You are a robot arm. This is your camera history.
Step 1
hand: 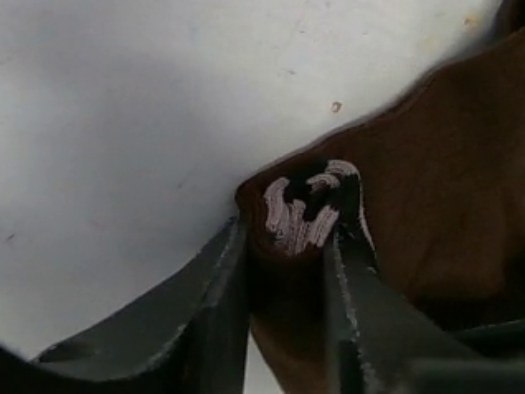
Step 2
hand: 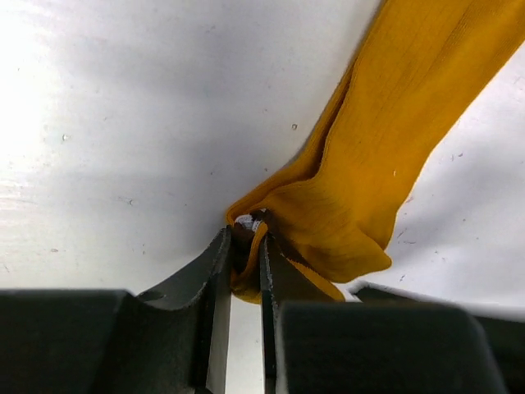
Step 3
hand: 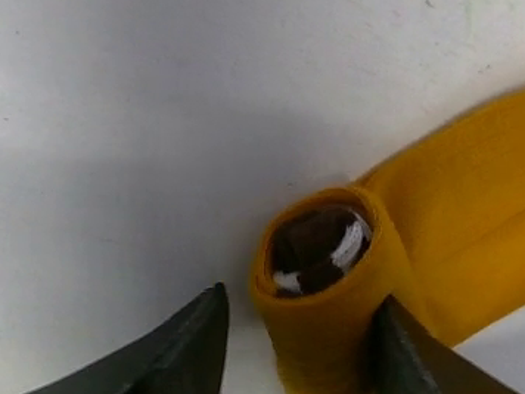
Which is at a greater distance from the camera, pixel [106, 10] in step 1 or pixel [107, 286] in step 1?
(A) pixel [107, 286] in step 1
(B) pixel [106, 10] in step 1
A
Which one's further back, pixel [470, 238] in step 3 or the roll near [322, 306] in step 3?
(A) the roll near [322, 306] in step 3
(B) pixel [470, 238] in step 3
B
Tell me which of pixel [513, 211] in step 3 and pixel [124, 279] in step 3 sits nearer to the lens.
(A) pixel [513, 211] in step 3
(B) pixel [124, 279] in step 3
B
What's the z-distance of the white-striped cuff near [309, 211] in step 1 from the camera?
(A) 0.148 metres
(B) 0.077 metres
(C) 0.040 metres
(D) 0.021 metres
A
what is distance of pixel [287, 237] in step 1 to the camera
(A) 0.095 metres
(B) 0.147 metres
B
